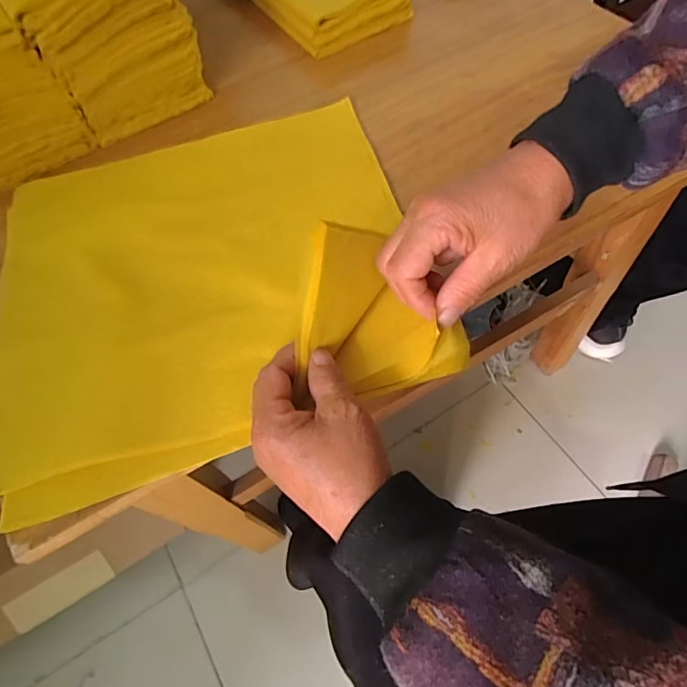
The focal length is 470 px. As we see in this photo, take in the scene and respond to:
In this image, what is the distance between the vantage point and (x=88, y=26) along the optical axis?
394 mm

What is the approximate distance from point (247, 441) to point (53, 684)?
64.8cm

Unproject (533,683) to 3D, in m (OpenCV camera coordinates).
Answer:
(0.075, 0.135, 0.180)

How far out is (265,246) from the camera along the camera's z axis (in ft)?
1.22

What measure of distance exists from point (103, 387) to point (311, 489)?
0.17 metres

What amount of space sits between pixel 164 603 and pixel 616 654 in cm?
67.7

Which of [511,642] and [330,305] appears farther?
[330,305]

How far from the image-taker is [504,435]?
2.486 feet

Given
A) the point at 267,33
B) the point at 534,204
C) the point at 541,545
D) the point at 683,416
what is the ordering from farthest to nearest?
the point at 683,416 → the point at 267,33 → the point at 534,204 → the point at 541,545

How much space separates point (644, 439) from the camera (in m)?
0.71

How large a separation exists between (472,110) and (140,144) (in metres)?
0.32

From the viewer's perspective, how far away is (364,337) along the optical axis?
322 mm

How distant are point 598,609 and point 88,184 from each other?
481mm

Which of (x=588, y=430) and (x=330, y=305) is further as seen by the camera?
(x=588, y=430)

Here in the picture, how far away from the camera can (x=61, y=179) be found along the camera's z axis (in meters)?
0.43

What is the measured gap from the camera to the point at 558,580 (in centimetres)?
20.7

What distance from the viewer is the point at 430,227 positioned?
0.861ft

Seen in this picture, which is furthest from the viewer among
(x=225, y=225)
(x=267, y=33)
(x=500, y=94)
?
(x=267, y=33)

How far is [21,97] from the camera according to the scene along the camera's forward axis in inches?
15.84

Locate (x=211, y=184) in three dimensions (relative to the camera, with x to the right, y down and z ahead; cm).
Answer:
(-11.1, -13.3, 39.9)

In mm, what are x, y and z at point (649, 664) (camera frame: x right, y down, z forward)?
(118, 123, 174)

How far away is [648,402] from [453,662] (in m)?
0.71

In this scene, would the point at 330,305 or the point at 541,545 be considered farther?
the point at 330,305
